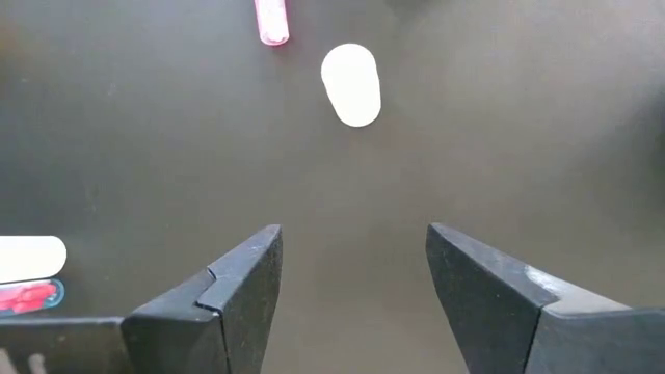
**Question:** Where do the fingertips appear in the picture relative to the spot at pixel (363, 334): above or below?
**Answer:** The fingertips appear above the spot at pixel (363, 334) in the picture.

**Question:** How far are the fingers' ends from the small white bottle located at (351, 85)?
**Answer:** My estimate: 11.4 cm.

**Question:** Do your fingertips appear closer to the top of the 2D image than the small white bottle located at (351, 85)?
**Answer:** No.

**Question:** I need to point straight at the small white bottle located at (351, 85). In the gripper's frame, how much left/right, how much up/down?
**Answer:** Go 0.1 cm to the right and 4.2 cm up.

